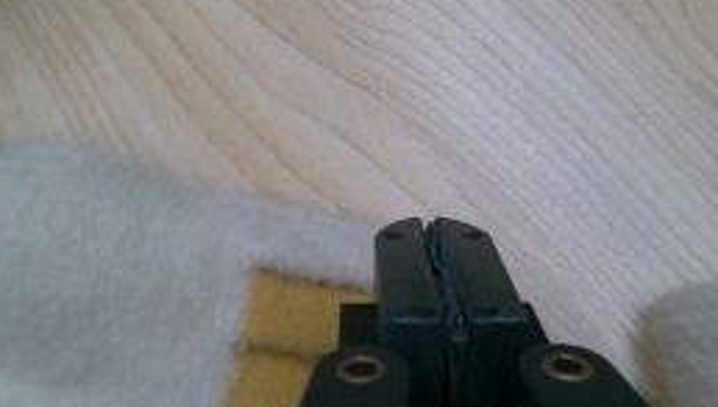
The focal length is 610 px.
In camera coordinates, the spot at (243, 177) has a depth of 173 mm.
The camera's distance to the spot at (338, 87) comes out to 180 mm.
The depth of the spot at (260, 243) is 156 mm.
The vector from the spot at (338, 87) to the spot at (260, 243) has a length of 54 mm.
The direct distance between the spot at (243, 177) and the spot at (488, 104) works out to 72 mm.
